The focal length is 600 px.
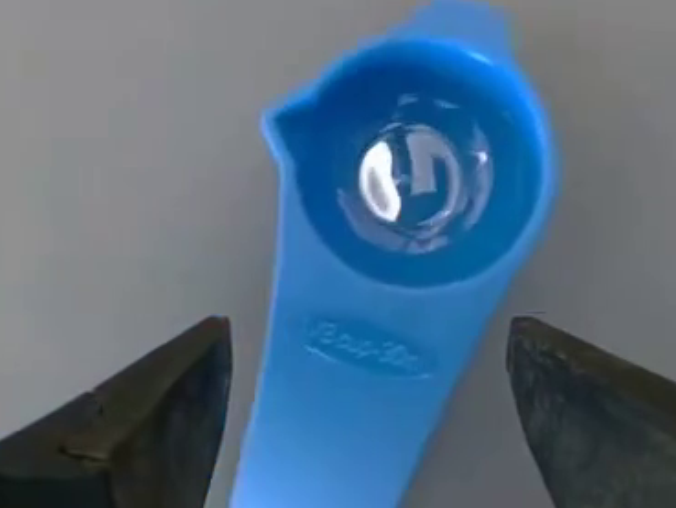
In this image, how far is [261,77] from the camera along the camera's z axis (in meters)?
0.138

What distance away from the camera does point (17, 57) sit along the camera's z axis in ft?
0.448

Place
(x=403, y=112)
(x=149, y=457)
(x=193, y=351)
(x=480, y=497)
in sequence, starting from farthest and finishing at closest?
1. (x=480, y=497)
2. (x=403, y=112)
3. (x=193, y=351)
4. (x=149, y=457)

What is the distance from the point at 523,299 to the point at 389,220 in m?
0.044

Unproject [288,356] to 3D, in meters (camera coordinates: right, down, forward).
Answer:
(-0.009, 0.019, 0.109)

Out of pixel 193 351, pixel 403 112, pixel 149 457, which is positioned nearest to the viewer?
pixel 149 457

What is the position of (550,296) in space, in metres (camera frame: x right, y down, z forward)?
(0.049, 0.010, 0.138)

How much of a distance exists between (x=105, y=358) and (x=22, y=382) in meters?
0.020

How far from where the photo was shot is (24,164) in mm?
135

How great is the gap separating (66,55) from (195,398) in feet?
0.315

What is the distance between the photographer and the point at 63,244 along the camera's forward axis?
135mm

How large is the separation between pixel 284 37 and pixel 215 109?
2.4 centimetres

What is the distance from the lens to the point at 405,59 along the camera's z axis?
0.103 metres

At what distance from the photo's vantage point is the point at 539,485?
0.446 ft

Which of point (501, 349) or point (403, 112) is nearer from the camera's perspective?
point (403, 112)

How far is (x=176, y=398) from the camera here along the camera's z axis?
0.077 metres

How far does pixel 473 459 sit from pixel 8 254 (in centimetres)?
11.6

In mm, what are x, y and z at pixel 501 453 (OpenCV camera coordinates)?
(37, 45, 136)

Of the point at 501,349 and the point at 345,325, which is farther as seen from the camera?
the point at 501,349

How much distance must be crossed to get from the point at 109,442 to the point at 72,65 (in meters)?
0.106

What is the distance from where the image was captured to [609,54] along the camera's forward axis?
141 millimetres

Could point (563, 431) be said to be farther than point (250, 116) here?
No

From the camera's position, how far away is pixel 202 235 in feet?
0.446
